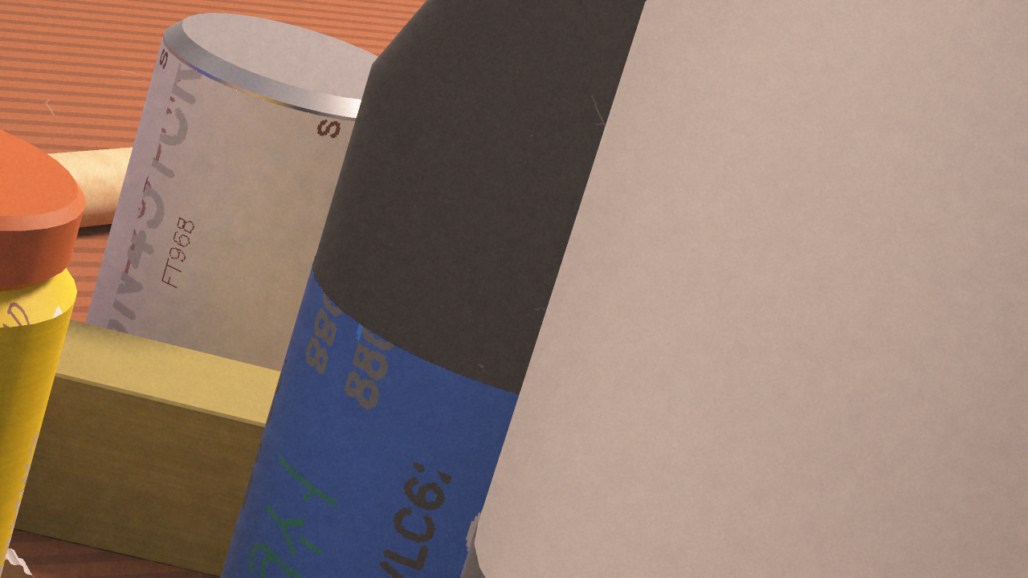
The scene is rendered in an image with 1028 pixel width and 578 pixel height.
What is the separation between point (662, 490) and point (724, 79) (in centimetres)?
5.2

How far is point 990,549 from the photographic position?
1.200 ft

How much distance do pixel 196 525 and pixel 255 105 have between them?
0.114 meters

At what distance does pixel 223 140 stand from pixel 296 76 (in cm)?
2.7

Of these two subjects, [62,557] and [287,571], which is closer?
[287,571]

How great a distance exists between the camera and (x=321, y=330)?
0.506 meters

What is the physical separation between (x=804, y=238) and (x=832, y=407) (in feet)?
0.068

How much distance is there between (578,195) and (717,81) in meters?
0.114

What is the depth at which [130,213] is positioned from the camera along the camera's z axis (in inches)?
31.94

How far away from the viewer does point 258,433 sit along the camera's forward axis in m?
0.740

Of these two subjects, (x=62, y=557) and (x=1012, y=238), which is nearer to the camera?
(x=1012, y=238)

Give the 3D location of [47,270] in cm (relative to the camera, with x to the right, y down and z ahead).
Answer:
(-8.6, -0.3, 55.3)

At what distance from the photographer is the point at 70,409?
2.405ft

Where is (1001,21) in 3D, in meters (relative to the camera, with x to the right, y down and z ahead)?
(0.058, -0.032, 0.354)

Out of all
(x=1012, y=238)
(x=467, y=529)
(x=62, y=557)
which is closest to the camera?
(x=1012, y=238)

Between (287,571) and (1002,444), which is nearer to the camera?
(1002,444)

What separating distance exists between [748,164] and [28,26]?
2.815ft

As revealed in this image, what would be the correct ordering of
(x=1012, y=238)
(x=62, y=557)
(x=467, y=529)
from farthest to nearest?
(x=62, y=557), (x=467, y=529), (x=1012, y=238)

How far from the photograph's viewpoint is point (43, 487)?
739 mm

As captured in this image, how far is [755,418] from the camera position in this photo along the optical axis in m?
0.363

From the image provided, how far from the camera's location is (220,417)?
0.737 meters

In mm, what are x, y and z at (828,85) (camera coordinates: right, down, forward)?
(37, -24, 356)

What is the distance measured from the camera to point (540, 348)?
39.9 cm
